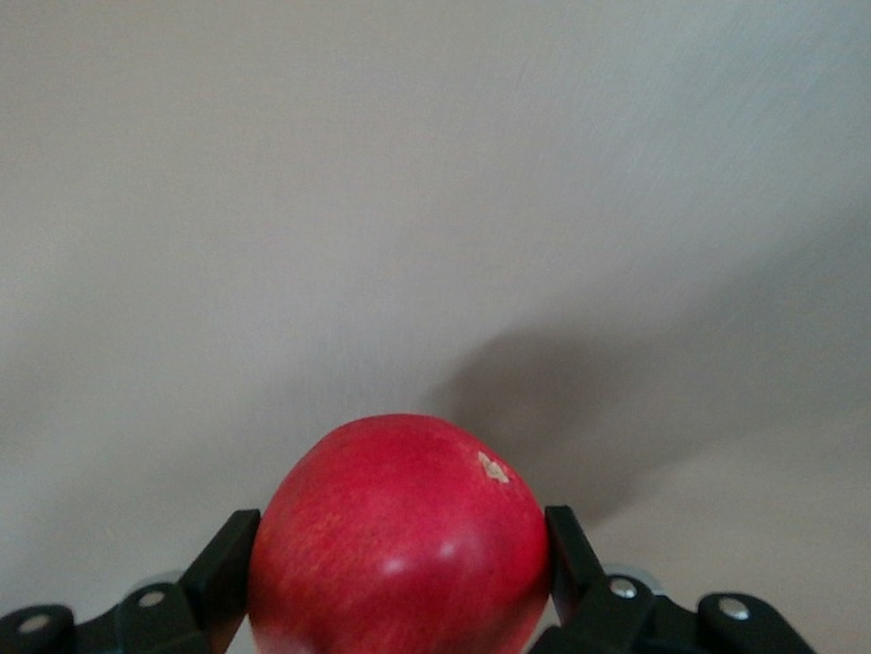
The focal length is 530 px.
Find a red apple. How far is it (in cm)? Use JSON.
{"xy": [400, 541], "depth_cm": 11.6}
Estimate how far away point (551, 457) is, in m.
0.20
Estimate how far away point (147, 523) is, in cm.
25.5
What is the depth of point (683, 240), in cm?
17.7
